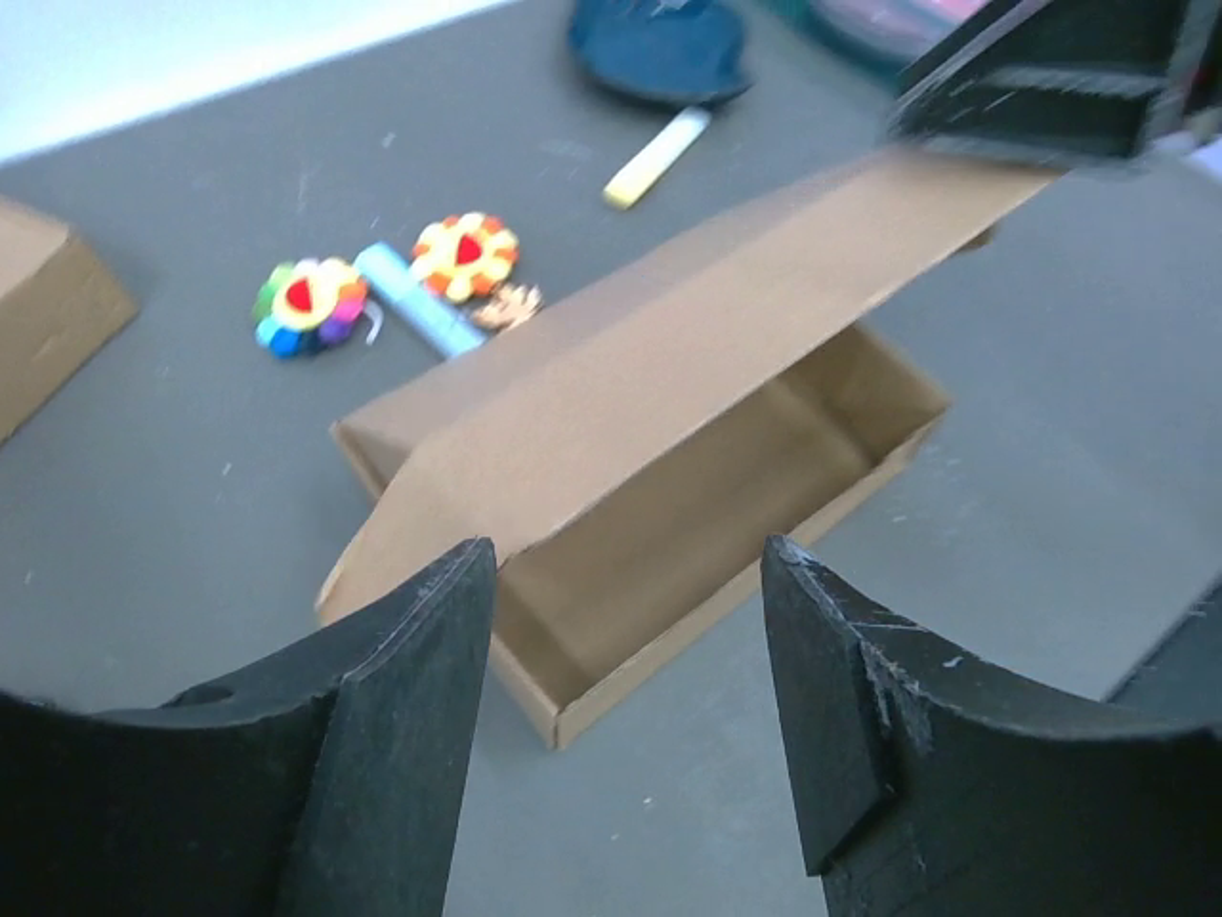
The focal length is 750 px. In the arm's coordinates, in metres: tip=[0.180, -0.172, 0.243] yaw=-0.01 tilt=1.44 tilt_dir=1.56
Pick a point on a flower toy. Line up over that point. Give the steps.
Flower toy: at (464, 256)
Where the gripper would land: (597, 769)
Gap right in the picture ≈ -0.095 m
Gap up in the picture ≈ 0.302 m
Picture right, in the arm's axes = (cos(yaw), sin(yaw)) = (cos(-0.01), sin(-0.01)) = (1.000, -0.010)
Picture up, in the arm's axes = (-sin(yaw), cos(yaw)) = (0.010, 1.000)
Move = gap right × picture right + gap up × picture up = -0.095 × (1.000, -0.010) + 0.302 × (0.010, 1.000) = (-0.092, 0.303) m
Goal = tip + move = (0.180, -0.172) + (-0.092, 0.303) = (0.088, 0.131) m
Distance to move = √((-0.092)² + 0.303²) = 0.317 m
Lined up before the move (within 0.02 m)? 0.317 ≥ 0.02, so no
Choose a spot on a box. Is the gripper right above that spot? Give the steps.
Box: at (694, 409)
Where the gripper would land: (597, 769)
Gap right in the picture ≈ 0.017 m
Gap up in the picture ≈ 0.050 m
Picture right, in the arm's axes = (cos(yaw), sin(yaw)) = (cos(-0.01), sin(-0.01)) = (1.000, -0.010)
Picture up, in the arm's axes = (-sin(yaw), cos(yaw)) = (0.010, 1.000)
Move = gap right × picture right + gap up × picture up = 0.017 × (1.000, -0.010) + 0.050 × (0.010, 1.000) = (0.018, 0.050) m
Goal = tip + move = (0.180, -0.172) + (0.018, 0.050) = (0.198, -0.122) m
Distance to move = √(0.018² + 0.050²) = 0.053 m
Lined up (within 0.02 m)? 0.053 ≥ 0.02, so no
